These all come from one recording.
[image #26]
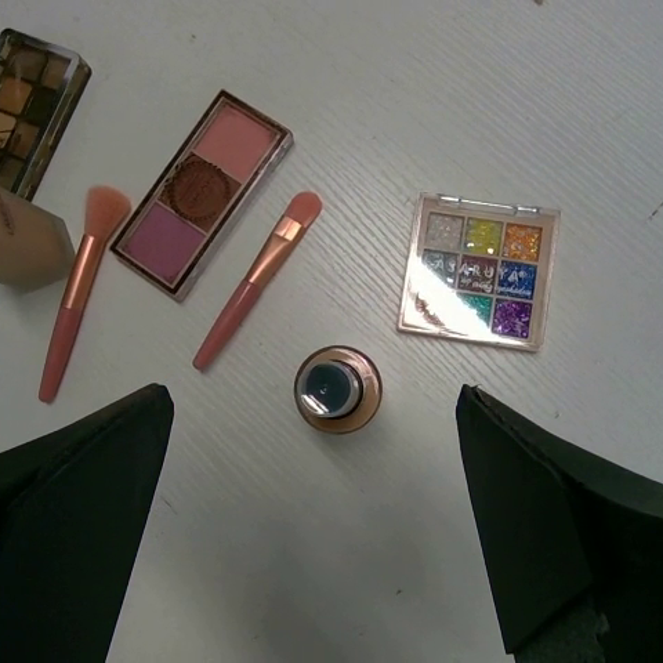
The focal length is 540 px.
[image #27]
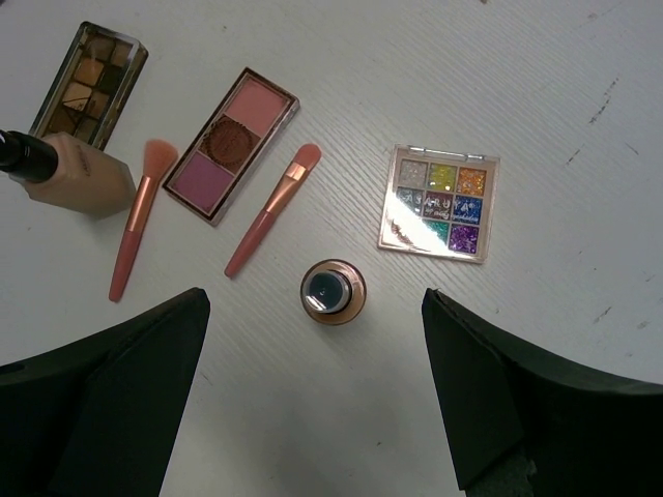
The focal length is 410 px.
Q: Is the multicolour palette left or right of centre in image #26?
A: right
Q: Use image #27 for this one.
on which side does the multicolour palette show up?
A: right
